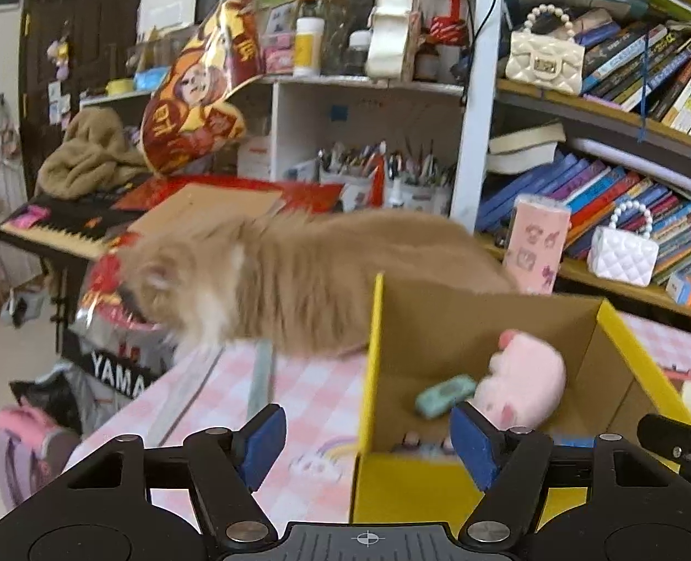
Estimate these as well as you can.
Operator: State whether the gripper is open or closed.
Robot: The gripper is open, with a wide gap between its blue-padded fingers.
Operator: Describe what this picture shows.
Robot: A fluffy tan cat stands on a table with a pink and white checked cover, next to an open yellow-edged box holding a pink plush toy, with cluttered shelves and books behind and a black and blue gripper in front.
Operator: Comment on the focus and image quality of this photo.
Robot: The image is somewhat soft and grainy, and the cat looks blurred.
Operator: By what amount is the spot at pixel [115, 218] deeper than the spot at pixel [263, 364]? Roughly is fine. Tell me briefly.
Robot: 332 mm behind.
